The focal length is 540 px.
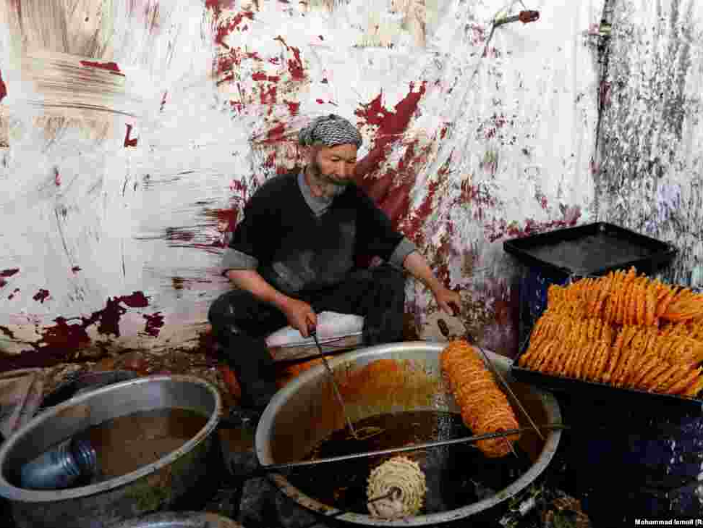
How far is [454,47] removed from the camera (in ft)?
12.9

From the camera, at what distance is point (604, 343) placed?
7.99ft

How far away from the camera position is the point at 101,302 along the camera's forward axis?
3.85 m

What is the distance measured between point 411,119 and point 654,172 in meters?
1.83

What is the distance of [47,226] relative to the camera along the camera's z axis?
11.8 feet

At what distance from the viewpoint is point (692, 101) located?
3561 mm

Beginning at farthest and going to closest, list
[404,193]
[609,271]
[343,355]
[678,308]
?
1. [404,193]
2. [609,271]
3. [343,355]
4. [678,308]

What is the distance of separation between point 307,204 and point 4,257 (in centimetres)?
203

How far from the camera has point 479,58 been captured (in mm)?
3979

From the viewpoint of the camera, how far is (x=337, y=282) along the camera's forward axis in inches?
151

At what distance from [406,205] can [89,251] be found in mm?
2296

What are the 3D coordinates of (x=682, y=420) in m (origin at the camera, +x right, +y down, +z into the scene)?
(1.49, 0.70, 2.42)

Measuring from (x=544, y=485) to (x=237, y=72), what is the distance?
3.02 m

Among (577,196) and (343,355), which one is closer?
(343,355)

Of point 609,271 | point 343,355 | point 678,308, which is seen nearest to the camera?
point 678,308

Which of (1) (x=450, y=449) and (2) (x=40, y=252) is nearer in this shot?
(1) (x=450, y=449)

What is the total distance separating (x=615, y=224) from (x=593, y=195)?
1.27ft

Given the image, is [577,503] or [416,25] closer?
[577,503]

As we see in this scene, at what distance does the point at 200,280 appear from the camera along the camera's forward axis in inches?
155

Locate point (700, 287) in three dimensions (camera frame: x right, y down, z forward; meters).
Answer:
(2.38, 0.16, 3.67)

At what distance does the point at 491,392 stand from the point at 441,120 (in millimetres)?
2249

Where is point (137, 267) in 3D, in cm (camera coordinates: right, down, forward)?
(-151, 3, 381)

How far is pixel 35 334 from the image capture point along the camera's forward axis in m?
3.80
